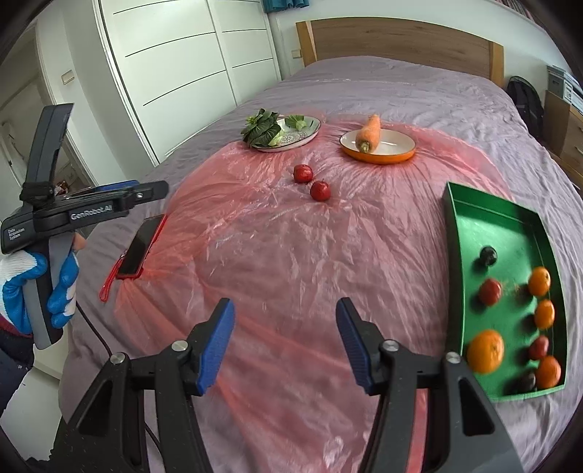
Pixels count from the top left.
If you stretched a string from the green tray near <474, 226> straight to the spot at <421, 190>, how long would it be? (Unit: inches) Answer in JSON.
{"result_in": 4.2}
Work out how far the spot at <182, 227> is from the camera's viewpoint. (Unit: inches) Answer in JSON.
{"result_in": 14.7}
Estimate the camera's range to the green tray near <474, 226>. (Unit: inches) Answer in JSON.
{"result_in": 9.8}
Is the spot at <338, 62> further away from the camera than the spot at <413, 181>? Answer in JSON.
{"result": true}
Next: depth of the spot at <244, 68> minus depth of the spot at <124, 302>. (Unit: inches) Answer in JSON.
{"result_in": 36.2}
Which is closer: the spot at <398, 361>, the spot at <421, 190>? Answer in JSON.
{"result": "spot at <398, 361>"}
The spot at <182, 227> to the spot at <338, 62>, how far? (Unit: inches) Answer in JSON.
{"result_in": 55.7}
